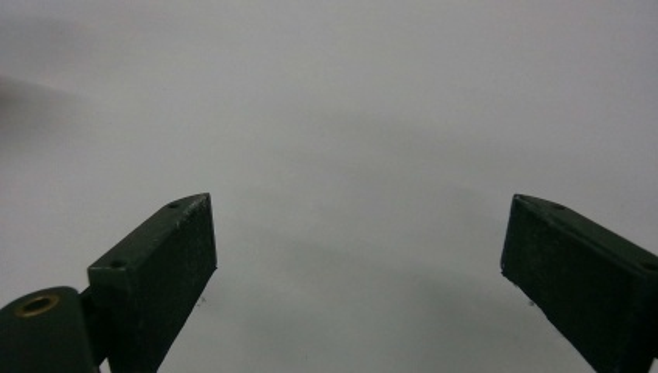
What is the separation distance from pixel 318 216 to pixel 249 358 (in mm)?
55

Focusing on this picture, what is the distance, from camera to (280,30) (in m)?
0.20

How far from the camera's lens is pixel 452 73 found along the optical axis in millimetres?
179

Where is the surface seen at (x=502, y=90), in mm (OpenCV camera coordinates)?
(88, -48, 171)

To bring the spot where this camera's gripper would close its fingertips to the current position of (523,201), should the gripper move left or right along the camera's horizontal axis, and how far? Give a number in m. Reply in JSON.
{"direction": "right", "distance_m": 0.040}

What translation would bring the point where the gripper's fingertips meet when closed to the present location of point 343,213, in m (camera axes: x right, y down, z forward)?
(-0.003, 0.004, 0.021)

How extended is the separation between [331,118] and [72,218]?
0.12 meters

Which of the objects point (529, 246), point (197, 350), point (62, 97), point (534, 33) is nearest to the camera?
point (529, 246)

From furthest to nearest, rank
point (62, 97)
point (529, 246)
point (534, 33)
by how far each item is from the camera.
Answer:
1. point (534, 33)
2. point (62, 97)
3. point (529, 246)

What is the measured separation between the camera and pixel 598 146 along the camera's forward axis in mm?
151

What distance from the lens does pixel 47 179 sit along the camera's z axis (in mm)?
144

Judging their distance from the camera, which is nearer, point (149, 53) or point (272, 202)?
point (272, 202)

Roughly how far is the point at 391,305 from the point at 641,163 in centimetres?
12.8

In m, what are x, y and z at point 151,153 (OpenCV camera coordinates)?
(-0.080, -0.015, 0.152)

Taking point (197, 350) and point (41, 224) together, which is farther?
point (41, 224)

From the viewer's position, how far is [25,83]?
178mm

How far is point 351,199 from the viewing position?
0.451 ft

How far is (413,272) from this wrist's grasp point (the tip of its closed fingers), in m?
0.03

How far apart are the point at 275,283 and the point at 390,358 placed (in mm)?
45

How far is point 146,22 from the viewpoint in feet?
0.68

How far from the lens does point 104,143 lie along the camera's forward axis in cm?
15.5

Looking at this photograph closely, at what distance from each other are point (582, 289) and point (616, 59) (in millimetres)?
182

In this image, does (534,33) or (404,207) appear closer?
(404,207)

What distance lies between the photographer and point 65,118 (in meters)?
0.16

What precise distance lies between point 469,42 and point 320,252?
0.15 metres

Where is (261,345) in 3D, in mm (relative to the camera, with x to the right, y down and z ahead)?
(-22, 51, 108)

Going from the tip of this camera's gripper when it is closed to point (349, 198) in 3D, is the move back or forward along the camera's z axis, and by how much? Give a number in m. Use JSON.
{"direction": "forward", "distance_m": 0.025}
